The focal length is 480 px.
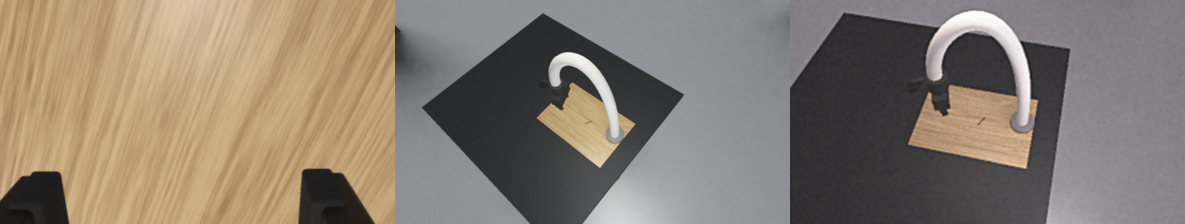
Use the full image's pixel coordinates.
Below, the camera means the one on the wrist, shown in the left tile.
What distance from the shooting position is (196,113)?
0.812 feet

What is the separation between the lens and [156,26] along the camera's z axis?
0.23m

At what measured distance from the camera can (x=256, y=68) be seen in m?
0.24

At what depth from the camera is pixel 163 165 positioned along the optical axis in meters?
0.26

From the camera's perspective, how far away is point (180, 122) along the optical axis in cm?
25.0

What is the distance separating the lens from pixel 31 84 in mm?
243

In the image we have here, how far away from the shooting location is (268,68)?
23.7 centimetres

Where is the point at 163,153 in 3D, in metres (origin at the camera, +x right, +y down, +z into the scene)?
(-0.018, 0.022, 0.257)

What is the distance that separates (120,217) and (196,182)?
0.163 feet

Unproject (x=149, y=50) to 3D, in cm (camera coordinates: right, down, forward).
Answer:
(-2.3, -3.0, 23.5)

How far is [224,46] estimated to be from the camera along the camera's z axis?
0.23m

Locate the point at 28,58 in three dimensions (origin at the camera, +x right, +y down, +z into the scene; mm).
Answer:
(-82, -26, 238)

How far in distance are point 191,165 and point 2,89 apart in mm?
104

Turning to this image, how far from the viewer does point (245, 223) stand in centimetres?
27.4
